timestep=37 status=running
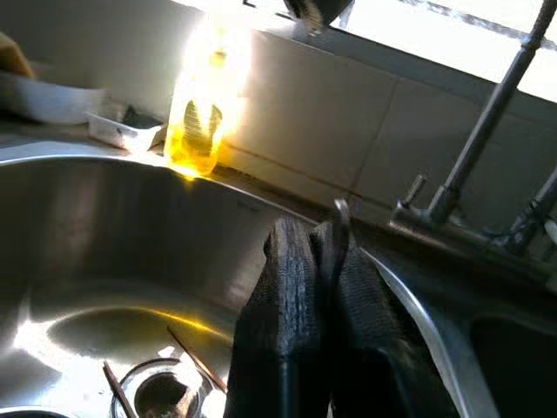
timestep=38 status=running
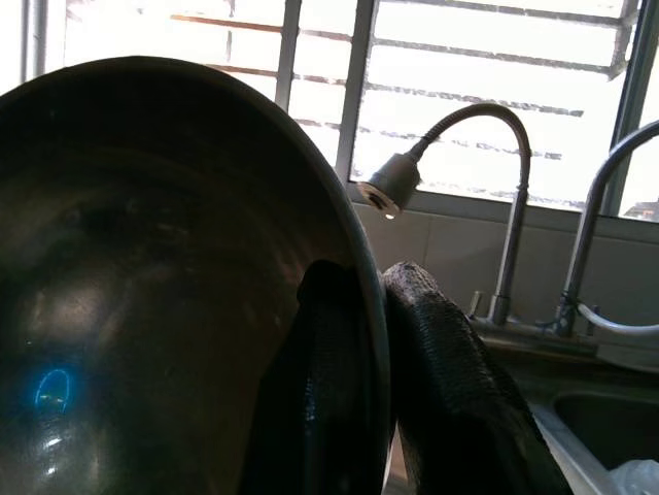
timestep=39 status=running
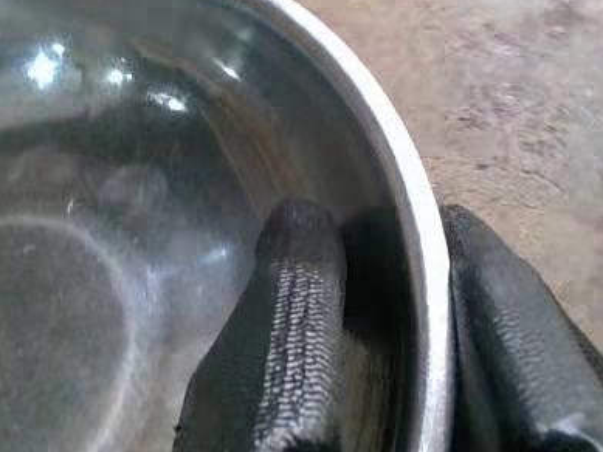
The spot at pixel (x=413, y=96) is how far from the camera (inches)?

Looks like 5.2 inches.

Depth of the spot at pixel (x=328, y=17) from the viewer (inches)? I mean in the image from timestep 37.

Roughly 8.4 inches.

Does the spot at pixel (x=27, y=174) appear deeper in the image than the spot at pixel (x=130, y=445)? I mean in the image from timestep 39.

yes

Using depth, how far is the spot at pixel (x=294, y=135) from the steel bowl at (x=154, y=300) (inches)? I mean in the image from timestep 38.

About 3.1 inches, straight-line.

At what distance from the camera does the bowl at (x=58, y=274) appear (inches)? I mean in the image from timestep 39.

It's 5.3 inches away.

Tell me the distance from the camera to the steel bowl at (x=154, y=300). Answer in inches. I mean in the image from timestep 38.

The steel bowl at (x=154, y=300) sits about 5.2 inches away.

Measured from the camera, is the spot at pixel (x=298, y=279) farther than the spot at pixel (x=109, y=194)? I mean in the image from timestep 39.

no

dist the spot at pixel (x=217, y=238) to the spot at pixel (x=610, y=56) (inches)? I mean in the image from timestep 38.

Around 32.1 inches.

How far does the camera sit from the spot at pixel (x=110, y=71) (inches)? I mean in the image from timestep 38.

Somewhere near 3.9 inches.

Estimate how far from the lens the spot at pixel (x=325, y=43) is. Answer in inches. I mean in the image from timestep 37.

That's 19.0 inches.

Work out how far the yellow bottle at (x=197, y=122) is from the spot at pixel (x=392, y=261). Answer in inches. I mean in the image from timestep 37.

About 11.3 inches.

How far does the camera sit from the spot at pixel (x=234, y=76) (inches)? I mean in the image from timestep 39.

I'd say 5.1 inches.

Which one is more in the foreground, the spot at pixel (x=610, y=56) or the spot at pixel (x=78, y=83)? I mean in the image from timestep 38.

It's the spot at pixel (x=78, y=83).

